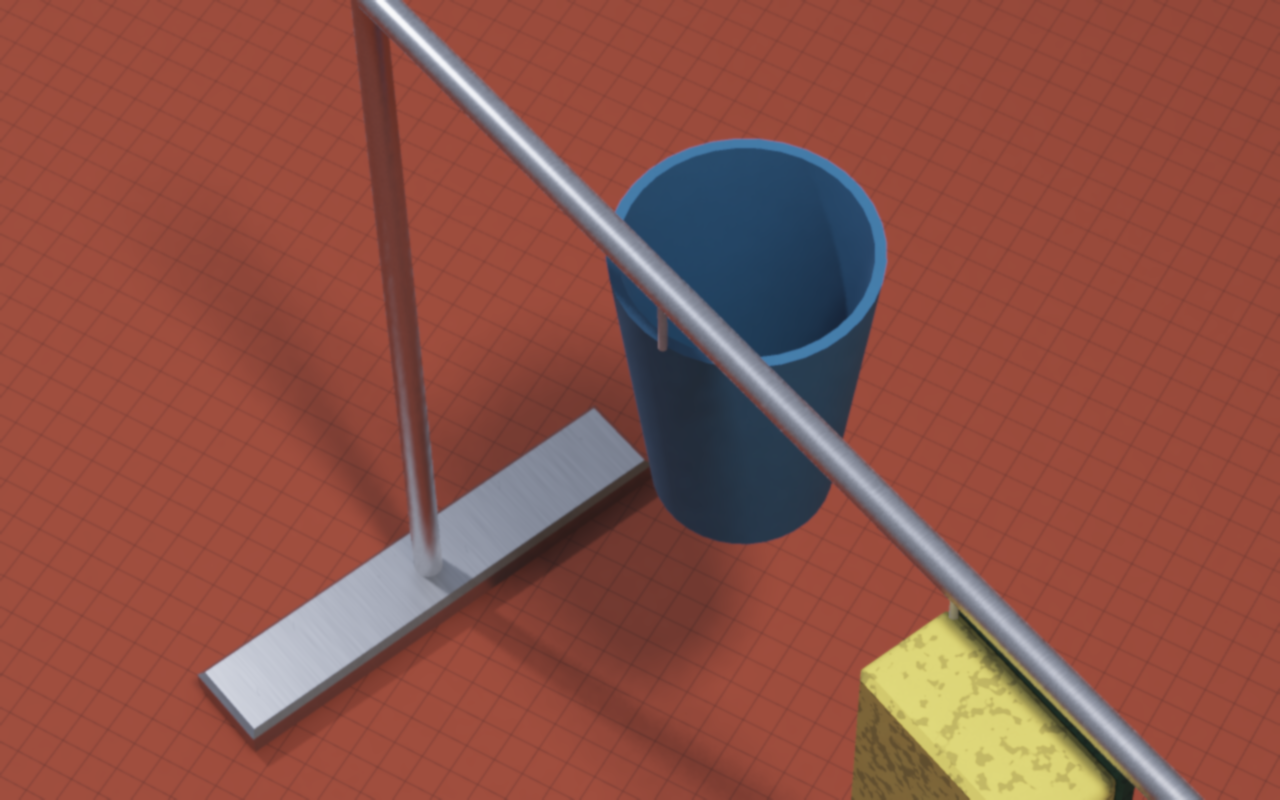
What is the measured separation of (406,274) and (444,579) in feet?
0.541

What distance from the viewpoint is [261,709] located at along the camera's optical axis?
127.7 cm

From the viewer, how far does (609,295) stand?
4.519 ft

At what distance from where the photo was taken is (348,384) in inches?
53.49

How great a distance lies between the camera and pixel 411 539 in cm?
129.0

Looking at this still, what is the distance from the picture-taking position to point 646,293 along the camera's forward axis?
101.1 cm

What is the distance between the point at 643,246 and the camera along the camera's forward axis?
1014 millimetres

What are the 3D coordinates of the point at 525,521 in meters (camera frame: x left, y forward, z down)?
(0.037, 1.314, 0.039)

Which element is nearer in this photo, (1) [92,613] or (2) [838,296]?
(2) [838,296]

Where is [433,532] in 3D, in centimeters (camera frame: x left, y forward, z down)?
(6.5, 128.3, 4.1)

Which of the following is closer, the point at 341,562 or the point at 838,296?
the point at 838,296

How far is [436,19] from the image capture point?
4.737ft

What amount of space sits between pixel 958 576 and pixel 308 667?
37.4cm

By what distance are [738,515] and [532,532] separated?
0.215 m

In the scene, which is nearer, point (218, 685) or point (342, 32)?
point (218, 685)

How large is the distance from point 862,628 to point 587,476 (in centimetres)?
10.2

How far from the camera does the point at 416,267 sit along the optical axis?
138.5 centimetres
